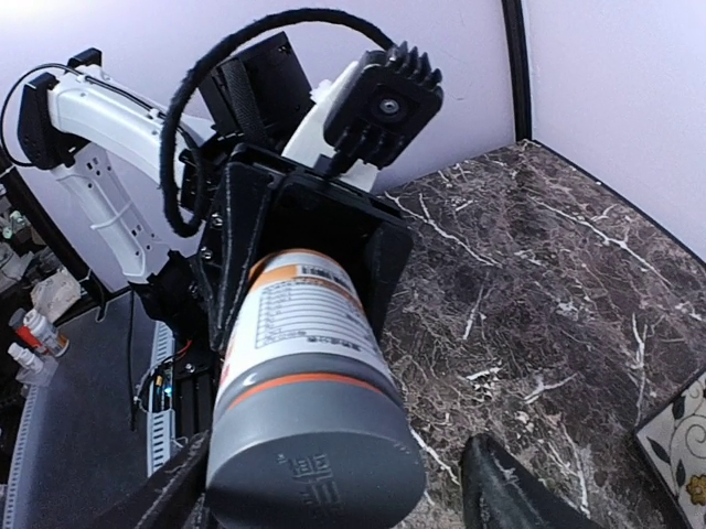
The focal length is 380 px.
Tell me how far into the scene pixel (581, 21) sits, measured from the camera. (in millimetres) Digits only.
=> 451
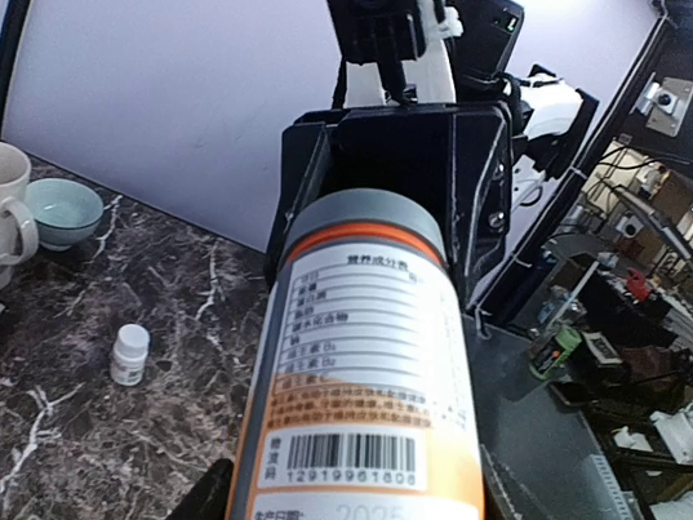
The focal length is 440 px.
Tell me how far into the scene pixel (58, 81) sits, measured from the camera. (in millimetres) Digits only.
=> 599
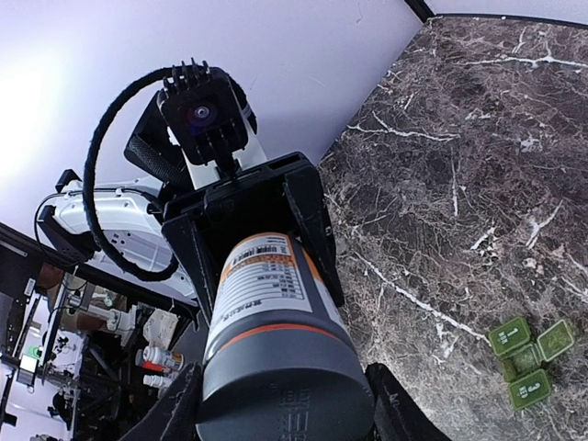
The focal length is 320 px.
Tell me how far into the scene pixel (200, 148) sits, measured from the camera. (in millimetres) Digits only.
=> 155
